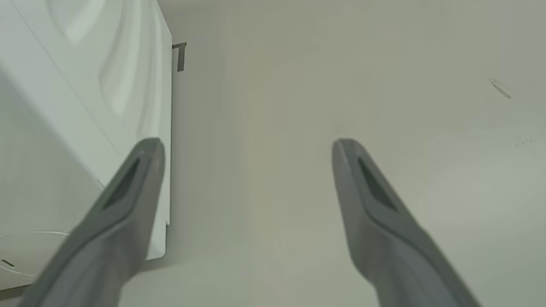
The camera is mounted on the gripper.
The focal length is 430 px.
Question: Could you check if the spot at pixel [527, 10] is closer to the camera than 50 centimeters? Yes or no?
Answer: no

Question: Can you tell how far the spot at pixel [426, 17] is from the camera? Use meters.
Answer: 0.683 meters

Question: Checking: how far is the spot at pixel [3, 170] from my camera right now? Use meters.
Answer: 0.319 meters

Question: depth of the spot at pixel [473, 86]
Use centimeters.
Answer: 57.6 centimeters

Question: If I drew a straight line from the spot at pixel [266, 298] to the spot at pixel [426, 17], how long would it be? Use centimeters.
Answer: 49.6 centimeters

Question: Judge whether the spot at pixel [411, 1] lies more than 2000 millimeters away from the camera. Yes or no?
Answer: no

